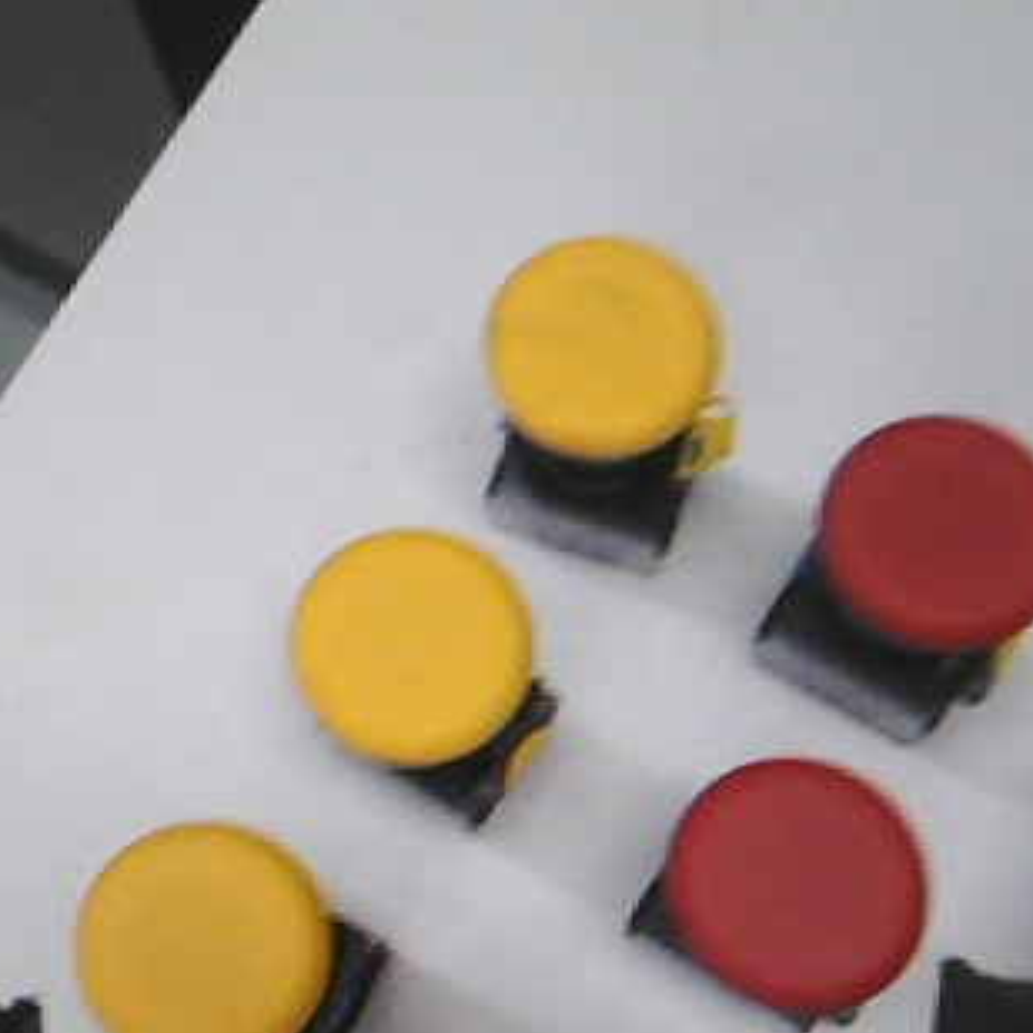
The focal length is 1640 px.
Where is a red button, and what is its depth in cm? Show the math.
Pixel: (941, 516)
Endpoints: (944, 419), (944, 650)
Size in the image = 650 - 419 = 231 px
True size ≈ 3.6 cm
Distance = focal length * true size / size in the image = 1640 * 3.6 / 231 = 25.6 cm
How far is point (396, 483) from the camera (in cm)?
33.4
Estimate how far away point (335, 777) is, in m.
0.32
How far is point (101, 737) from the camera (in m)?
0.32
